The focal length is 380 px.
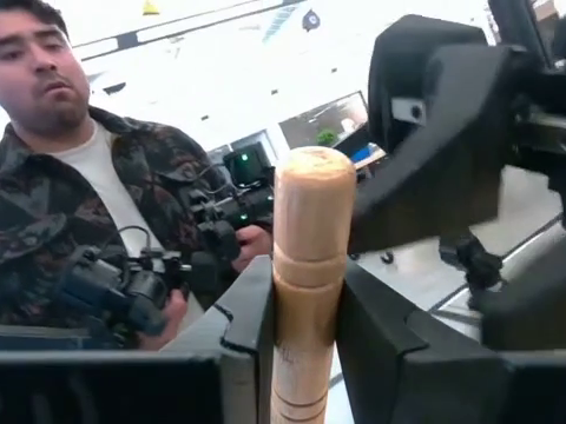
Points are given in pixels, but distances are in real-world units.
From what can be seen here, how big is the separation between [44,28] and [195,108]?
11.711 feet

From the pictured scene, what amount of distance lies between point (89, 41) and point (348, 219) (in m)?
3.041

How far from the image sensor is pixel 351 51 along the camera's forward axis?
14.908 feet

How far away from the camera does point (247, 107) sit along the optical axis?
4.221 meters

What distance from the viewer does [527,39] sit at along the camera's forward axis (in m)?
0.502

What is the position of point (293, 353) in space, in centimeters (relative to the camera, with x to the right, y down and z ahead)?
(0.2, 3.5, 9.4)

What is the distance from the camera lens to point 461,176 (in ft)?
0.358

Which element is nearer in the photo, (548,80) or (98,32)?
(548,80)

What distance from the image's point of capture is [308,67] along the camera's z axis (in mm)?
4416

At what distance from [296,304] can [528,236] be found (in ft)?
11.145

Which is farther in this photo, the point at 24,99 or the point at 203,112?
the point at 203,112

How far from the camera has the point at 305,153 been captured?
7.8 centimetres

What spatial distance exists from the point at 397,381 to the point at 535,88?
10.8 centimetres

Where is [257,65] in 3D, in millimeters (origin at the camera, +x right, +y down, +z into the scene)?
(-283, -1621, 4198)

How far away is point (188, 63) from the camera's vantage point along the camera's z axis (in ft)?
12.788

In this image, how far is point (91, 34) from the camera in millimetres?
2549

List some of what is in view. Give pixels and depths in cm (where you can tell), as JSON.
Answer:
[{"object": "wooden tool handle", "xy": [309, 260], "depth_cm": 8.3}, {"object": "person", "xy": [47, 223]}]

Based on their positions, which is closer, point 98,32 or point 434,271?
point 98,32
